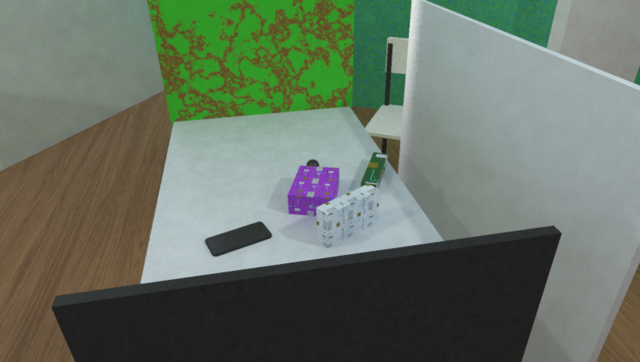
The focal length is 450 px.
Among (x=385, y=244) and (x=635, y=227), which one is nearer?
(x=635, y=227)

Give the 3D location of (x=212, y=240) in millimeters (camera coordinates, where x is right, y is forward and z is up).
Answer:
(-257, 1087, -142)

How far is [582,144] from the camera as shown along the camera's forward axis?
0.934 metres

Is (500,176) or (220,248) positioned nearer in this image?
(220,248)

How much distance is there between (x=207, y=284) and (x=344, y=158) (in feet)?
2.979

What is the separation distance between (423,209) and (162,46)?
3.788 feet

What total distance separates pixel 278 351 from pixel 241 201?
24.01 inches

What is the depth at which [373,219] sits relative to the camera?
1.137m

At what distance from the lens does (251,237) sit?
3.590 ft

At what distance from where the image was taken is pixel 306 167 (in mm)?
1286

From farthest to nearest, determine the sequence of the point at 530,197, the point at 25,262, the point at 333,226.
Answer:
1. the point at 25,262
2. the point at 530,197
3. the point at 333,226

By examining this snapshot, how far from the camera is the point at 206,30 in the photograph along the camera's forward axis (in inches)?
62.99

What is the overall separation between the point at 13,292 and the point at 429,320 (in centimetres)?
204.6

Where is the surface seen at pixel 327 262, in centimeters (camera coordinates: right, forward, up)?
(1.1, 63.4, -11.4)

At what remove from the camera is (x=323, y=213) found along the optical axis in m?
1.028

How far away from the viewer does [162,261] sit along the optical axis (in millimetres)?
1036

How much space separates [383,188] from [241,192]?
402 mm

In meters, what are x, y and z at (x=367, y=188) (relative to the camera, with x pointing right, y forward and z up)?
(0.115, 1.112, -0.018)

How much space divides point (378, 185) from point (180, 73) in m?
0.867

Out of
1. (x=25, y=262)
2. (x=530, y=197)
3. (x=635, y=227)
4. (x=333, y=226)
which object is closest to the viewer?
(x=635, y=227)

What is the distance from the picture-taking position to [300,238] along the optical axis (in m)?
1.100

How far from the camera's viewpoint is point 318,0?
1623mm
